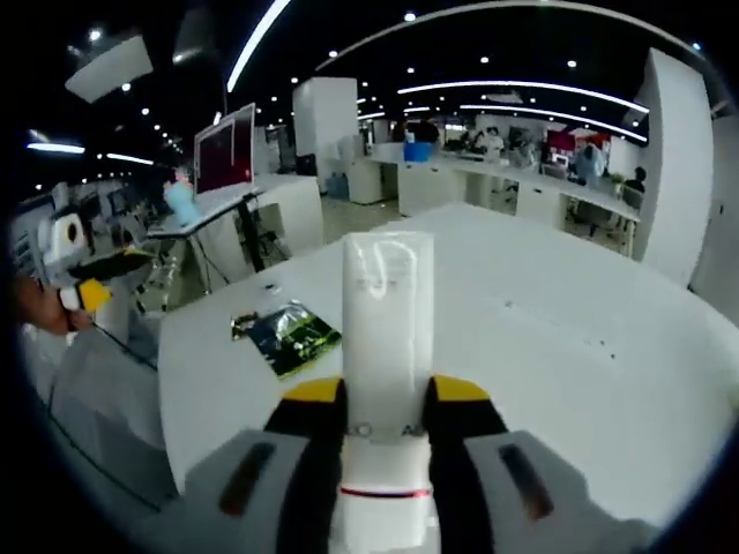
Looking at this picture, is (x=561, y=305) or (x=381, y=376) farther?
(x=561, y=305)

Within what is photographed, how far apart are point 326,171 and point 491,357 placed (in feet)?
14.713

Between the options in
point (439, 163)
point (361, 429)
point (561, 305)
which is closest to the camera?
point (361, 429)

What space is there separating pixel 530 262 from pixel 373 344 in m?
0.570

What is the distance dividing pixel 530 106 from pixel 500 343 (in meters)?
5.712

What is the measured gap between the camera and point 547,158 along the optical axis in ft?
10.604

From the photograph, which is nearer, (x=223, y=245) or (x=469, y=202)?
(x=223, y=245)

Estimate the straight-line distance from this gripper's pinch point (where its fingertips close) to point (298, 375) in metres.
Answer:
0.225

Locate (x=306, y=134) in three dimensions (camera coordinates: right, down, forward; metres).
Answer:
(-1.481, -2.568, 3.887)

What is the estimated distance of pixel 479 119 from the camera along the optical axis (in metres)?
4.389

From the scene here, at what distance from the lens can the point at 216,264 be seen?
1.513 meters

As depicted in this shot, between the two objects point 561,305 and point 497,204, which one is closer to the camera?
point 561,305

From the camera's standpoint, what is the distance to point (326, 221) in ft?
10.346

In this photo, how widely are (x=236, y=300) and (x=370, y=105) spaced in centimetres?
612.7

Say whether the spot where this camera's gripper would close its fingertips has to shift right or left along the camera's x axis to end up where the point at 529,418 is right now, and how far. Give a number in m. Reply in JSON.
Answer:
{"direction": "right", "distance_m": 0.161}

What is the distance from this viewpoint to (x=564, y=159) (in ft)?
9.941

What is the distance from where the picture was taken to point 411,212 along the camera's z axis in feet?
10.035

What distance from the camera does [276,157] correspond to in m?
4.933

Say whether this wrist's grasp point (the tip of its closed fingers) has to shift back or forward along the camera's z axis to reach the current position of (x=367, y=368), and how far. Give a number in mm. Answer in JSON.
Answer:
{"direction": "back", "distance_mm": 29}

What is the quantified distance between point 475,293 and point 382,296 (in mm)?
379

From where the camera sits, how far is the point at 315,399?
0.083 metres

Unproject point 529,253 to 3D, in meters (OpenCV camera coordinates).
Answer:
(0.391, -0.046, 0.574)

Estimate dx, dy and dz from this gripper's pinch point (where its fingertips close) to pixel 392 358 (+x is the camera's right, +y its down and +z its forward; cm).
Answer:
(-0.8, -1.8, -2.9)

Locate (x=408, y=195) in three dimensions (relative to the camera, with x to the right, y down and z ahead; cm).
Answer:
(29.3, -94.9, 296.7)

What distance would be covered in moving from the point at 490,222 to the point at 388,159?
8.655ft

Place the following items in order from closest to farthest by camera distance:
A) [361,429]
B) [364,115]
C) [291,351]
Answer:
[361,429] < [291,351] < [364,115]

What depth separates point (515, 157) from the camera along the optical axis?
11.905ft
